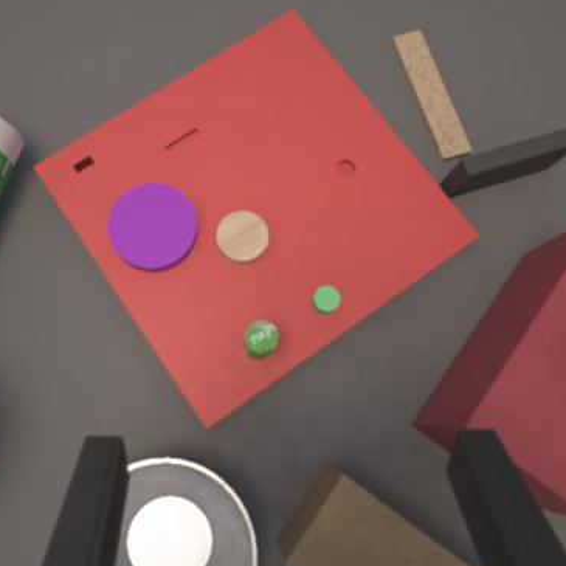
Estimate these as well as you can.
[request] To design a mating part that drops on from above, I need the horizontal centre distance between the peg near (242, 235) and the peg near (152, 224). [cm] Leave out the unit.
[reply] 5
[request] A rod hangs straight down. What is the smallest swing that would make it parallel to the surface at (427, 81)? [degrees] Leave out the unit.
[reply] 90
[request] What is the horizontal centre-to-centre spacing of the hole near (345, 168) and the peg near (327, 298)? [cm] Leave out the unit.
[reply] 8
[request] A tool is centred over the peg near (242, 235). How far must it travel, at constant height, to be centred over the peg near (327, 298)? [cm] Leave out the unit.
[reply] 6
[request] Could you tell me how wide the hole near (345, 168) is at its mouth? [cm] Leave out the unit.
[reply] 1
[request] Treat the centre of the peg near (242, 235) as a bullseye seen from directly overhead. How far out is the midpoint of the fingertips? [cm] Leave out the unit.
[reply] 10
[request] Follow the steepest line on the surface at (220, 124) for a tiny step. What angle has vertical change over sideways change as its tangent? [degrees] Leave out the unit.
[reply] 0
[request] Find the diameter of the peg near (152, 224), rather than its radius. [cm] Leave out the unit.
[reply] 5
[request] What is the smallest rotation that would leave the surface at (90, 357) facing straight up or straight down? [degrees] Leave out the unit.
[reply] 0
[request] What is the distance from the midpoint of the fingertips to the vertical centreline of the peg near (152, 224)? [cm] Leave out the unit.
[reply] 12
